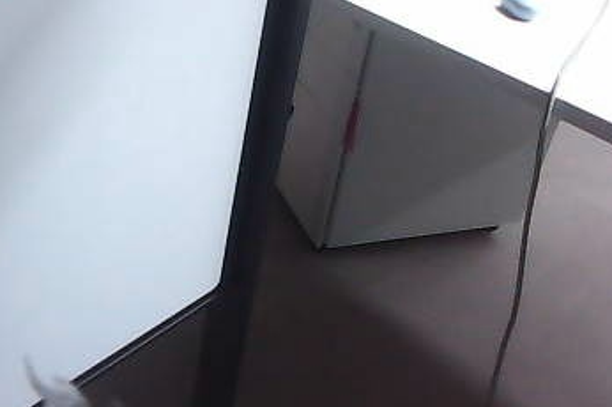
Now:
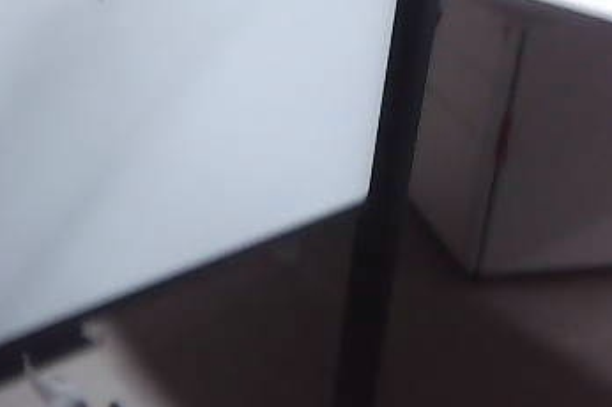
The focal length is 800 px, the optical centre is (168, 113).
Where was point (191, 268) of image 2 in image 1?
[35, 404]
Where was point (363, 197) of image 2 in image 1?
[215, 284]
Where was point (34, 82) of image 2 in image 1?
out of view
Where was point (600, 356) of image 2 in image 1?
[433, 324]
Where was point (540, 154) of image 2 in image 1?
[385, 137]
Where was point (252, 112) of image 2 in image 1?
[97, 248]
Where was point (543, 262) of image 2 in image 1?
[386, 232]
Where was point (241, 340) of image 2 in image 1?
hidden
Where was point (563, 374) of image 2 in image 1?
[400, 345]
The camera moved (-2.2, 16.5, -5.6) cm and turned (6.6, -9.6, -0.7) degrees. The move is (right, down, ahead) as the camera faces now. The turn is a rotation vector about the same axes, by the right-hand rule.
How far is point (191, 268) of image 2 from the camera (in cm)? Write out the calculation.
Match in image 1: (35, 404)
Lens distortion: small
Corrected for the turn = (35, 404) rotated by (-6.6, 9.6, 0.7) degrees = (163, 507)
Parallax in y = 507 - 268 = 239 px
Pixels from centre = 507 - 113 = 394 px
Depth = (focal length × move down - pixels from centre × move ahead) / parallax = (800 × 16.5 - 394 × (-5.6)) / 239 = (13200 - (-2206.4)) / 239 = 15406.4 / 239 = 64.5 cm
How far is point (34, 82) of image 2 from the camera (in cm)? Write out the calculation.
Match in image 1: out of view, so can't triangulate
Depth ≈ 49.6 cm
